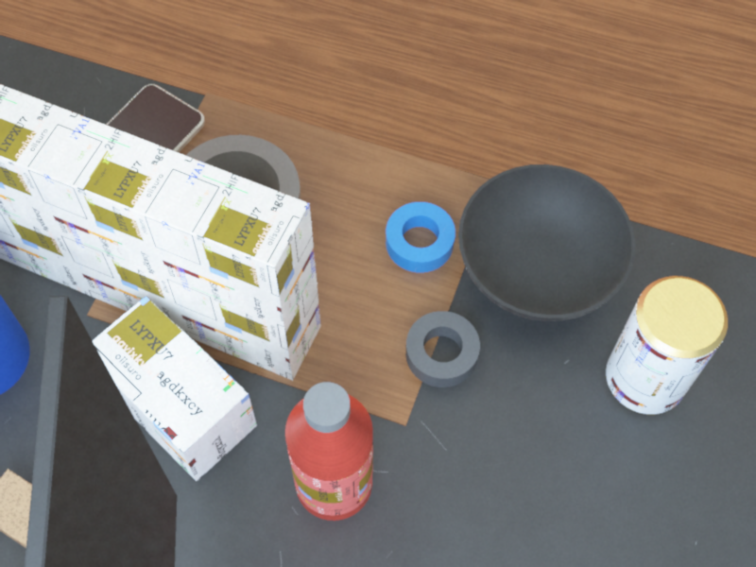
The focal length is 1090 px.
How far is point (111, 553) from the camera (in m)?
0.558
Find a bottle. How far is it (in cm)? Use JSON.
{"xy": [331, 452], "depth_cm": 72.4}
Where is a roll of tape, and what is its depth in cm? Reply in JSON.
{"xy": [424, 219], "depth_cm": 94.8}
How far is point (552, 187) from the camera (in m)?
0.947
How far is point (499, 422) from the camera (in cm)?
88.0
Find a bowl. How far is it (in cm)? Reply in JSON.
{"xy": [546, 242], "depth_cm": 94.9}
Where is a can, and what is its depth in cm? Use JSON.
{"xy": [665, 344], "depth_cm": 77.9}
